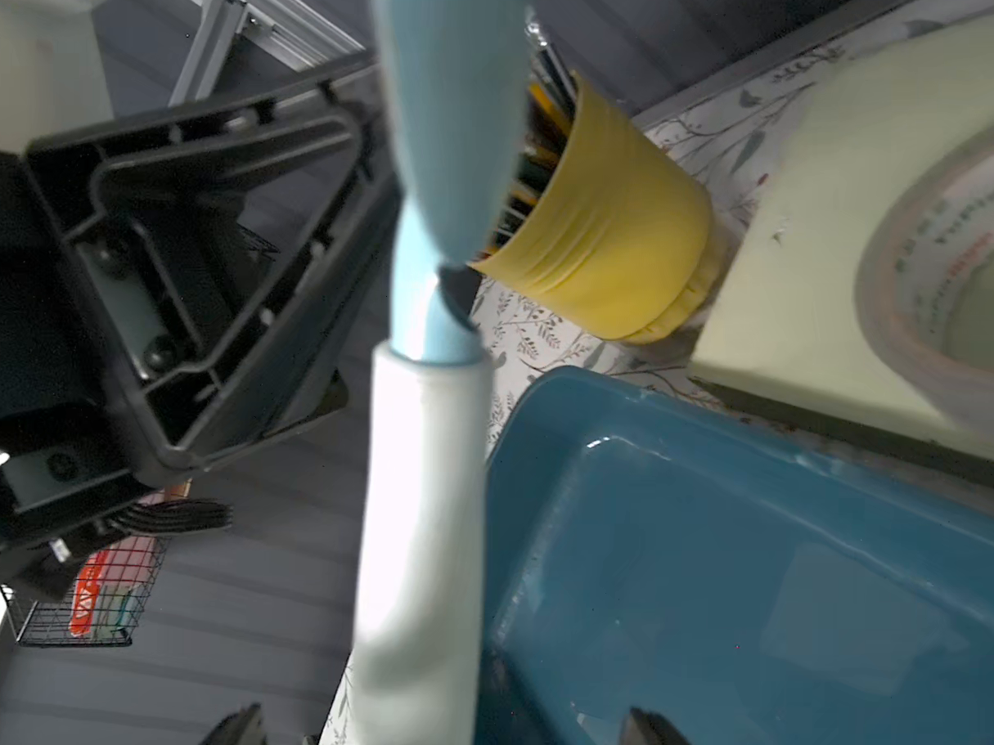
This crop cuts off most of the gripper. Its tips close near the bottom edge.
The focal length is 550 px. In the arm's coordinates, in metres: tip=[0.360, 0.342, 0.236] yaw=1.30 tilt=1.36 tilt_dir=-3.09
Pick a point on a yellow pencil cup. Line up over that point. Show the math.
Yellow pencil cup: at (616, 253)
Where the gripper would land: (451, 743)
Gap right in the picture ≈ -0.002 m
Gap up in the picture ≈ 0.249 m
Picture right, in the arm's axes = (cos(yaw), sin(yaw)) = (cos(1.30), sin(1.30)) = (0.267, 0.964)
Picture up, in the arm's axes = (-sin(yaw), cos(yaw)) = (-0.964, 0.267)
Move = gap right × picture right + gap up × picture up = -0.002 × (0.267, 0.964) + 0.249 × (-0.964, 0.267) = (-0.241, 0.065) m
Target = tip + move = (0.360, 0.342) + (-0.241, 0.065) = (0.119, 0.407) m
Length of the move = √((-0.241)² + 0.065²) = 0.250 m
Already lined up (within 0.02 m)? 0.250 ≥ 0.02, so no
